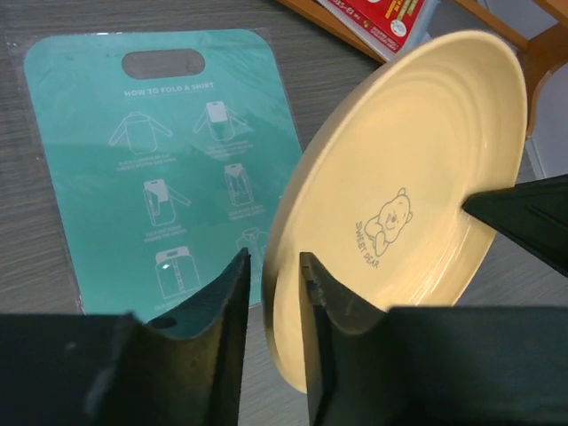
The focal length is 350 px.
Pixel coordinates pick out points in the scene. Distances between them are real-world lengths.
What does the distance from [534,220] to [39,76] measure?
419 millimetres

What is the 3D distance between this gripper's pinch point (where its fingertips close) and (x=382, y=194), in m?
0.07

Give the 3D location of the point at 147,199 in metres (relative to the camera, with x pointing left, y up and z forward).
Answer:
(0.132, 0.015, 0.336)

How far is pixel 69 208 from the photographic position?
310 mm

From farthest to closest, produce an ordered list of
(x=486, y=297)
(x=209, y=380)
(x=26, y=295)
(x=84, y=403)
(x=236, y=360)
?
(x=486, y=297)
(x=26, y=295)
(x=236, y=360)
(x=209, y=380)
(x=84, y=403)

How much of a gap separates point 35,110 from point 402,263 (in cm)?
33.8

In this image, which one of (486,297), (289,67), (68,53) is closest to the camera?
(68,53)

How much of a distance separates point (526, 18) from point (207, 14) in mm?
516

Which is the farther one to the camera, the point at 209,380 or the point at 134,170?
the point at 134,170

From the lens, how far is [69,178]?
31.4 cm

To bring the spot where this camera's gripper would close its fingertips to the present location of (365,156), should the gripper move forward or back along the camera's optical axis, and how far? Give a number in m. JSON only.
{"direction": "forward", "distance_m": 0.019}

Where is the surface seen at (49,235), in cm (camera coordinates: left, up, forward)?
(20.6, -1.8, 30.2)

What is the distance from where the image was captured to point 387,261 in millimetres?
215

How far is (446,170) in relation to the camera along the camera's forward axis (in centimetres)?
21.9

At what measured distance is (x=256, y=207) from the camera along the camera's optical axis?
0.37 m

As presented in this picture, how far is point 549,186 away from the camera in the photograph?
0.699ft

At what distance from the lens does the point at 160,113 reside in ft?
1.16

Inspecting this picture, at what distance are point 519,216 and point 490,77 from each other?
0.321 ft

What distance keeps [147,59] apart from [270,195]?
7.41 inches

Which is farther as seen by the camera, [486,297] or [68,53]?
[486,297]

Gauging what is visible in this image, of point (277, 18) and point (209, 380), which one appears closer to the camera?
point (209, 380)

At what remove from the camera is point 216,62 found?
0.38 m

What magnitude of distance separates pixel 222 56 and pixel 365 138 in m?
0.28

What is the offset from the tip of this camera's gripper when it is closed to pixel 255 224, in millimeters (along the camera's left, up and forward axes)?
(28, 8, 221)

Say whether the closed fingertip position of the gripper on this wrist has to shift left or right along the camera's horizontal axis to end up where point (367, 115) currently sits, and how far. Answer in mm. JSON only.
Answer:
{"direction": "right", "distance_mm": 41}

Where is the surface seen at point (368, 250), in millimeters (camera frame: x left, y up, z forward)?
(-48, -20, 199)

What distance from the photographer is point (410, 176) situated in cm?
19.9
